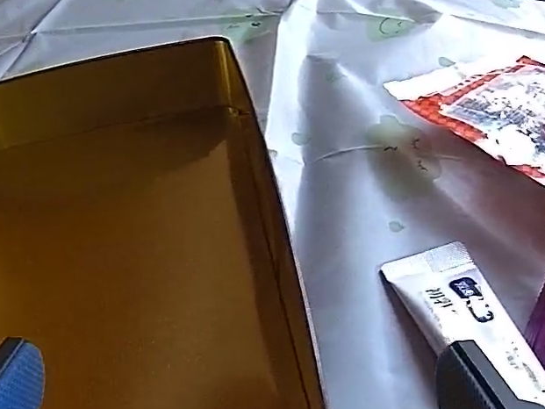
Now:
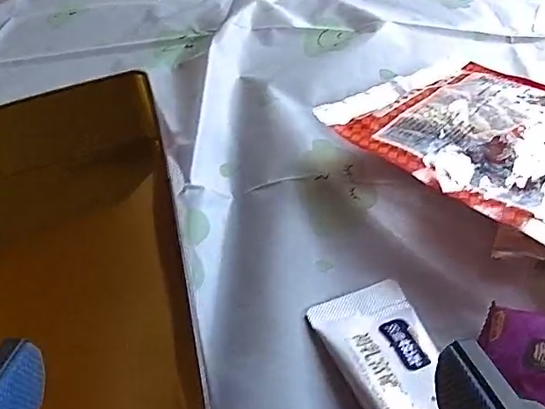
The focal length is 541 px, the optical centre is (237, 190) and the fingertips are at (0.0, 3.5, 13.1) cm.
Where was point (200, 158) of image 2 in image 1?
[273, 125]
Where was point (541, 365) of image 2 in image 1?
out of view
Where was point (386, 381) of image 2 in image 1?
[459, 331]
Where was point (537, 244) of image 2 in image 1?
out of view
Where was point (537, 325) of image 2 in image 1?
out of view
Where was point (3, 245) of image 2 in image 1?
[70, 198]
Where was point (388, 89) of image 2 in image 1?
[451, 73]
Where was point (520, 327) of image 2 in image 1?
out of view
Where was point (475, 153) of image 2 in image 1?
[534, 133]
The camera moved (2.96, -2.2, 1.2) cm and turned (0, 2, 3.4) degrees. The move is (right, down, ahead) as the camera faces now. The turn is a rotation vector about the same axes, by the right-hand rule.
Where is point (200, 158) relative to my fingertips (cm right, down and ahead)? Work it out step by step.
In image 1: (273, 125)
Lens distortion: small
With the camera's turn undone = (273, 125) rotated by (0, -2, -3.4) degrees = (250, 124)
Parallax in x = 250 - 200 = 50 px
Pixels from centre = 250 - 237 = 13 px
Depth = (focal length · move right - pixels from centre · move ahead) / parallax = (541 · 2.96 - 13 · 1.2) / 50 = (1601.36 - 15.6) / 50 = 1585.76 / 50 = 31.7 cm
Right of the camera = (x - centre x) · depth / focal length = (200 - 237) · 31.7 / 541 = -2.2 cm
Down from the camera = (y - centre y) · depth / focal length = (158 - 190) · 31.7 / 541 = -1.9 cm
Offset = (right, down, depth) - fingertips = (-2.2, -1.9, 31.7) - (0.0, 3.5, 13.1) = (-2.2, -5.4, 18.6) cm
Between the fingers? no
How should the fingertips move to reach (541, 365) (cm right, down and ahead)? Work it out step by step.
In image 1: out of view, so can't triangulate
Depth by eye ≈ 17.4 cm
Right of the camera ≈ 11.5 cm
Down from the camera ≈ 6.6 cm
Offset = (right, down, depth) - fingertips = (11.5, 6.6, 17.4) - (0.0, 3.5, 13.1) = (11.5, 3.1, 4.3) cm
Between the fingers? no
